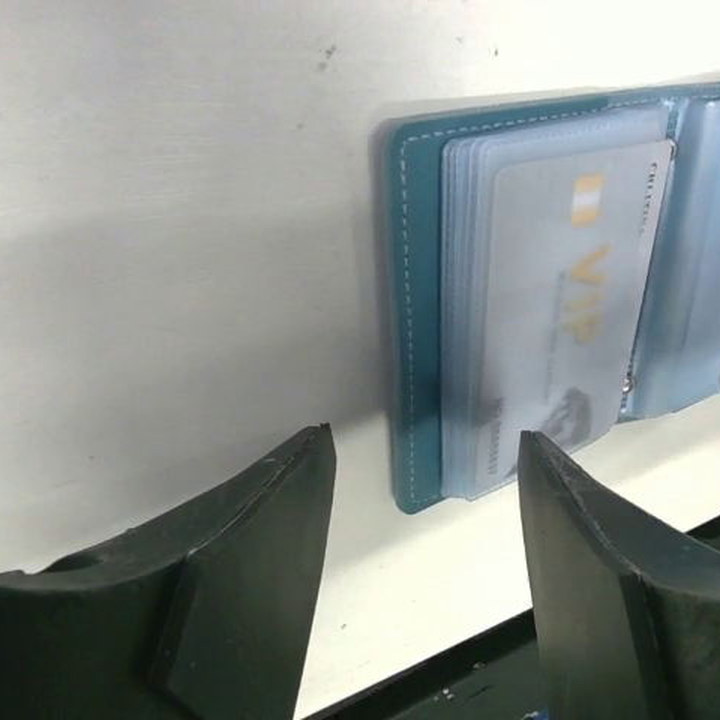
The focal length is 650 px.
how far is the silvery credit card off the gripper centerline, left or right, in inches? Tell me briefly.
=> From here, 1.3 inches to the right.
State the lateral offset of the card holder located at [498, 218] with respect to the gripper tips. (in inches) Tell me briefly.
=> 0.6 inches to the right to line up with the card holder located at [498, 218].
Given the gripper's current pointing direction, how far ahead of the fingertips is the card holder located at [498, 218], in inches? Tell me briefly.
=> About 1.2 inches, forward only.
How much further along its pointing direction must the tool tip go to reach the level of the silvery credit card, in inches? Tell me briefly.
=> The silvery credit card is 1.6 inches ahead.
